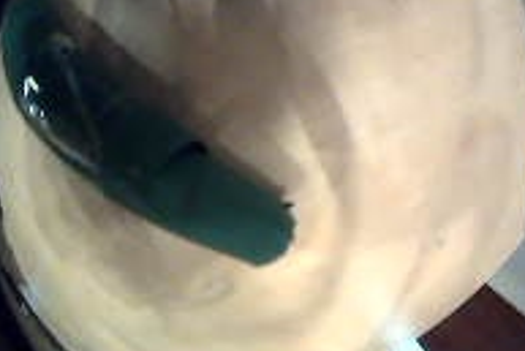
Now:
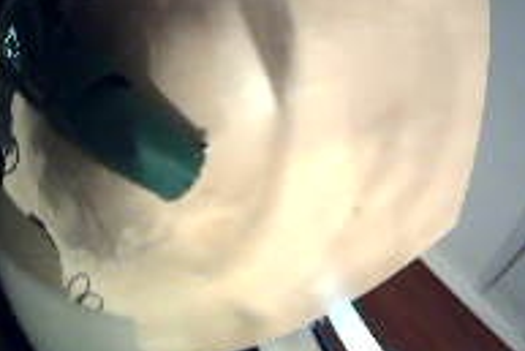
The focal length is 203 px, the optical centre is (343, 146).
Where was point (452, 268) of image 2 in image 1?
[519, 287]
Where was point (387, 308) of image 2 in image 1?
[455, 339]
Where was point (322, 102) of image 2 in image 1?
[398, 149]
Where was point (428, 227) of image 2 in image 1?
[498, 250]
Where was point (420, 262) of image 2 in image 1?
[487, 287]
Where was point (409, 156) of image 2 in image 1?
[478, 184]
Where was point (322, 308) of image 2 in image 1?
[396, 346]
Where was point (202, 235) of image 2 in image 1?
[287, 291]
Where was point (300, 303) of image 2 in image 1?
[376, 344]
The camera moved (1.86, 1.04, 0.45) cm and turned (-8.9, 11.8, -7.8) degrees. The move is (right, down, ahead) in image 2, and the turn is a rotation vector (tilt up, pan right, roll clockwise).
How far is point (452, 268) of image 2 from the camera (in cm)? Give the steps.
Same point in image 1: (519, 287)
Lens distortion: too large to triangulate
Depth ≈ 119.5 cm
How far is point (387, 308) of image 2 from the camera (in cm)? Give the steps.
Same point in image 1: (455, 339)
Lens distortion: too large to triangulate
Depth ≈ 103.1 cm
